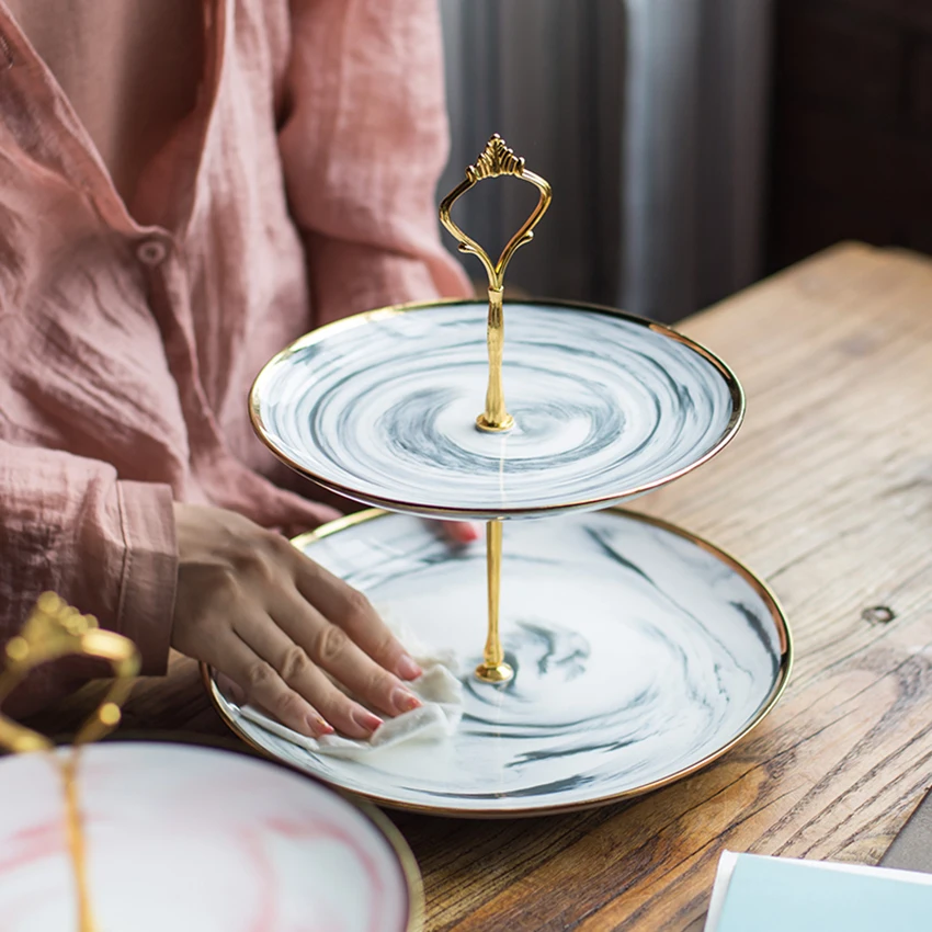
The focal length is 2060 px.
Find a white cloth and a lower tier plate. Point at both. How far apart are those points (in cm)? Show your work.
White cloth: pixel (402, 725), depth ≈ 85.2 cm
Lower tier plate: pixel (576, 659), depth ≈ 90.7 cm
Difference across the image ≈ 7.8 cm
Depth difference = 90.7 − 85.2 = 5.5 cm
Distance = √(difference across the image² + depth difference²) = √(7.8² + 5.5²) = 9.5 cm
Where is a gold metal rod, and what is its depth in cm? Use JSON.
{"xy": [495, 270], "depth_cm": 84.2}
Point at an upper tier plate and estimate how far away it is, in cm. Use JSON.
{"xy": [553, 393], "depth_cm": 85.6}
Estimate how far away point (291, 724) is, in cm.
85.1
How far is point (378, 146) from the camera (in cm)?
114.3
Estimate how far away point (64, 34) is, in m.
0.998
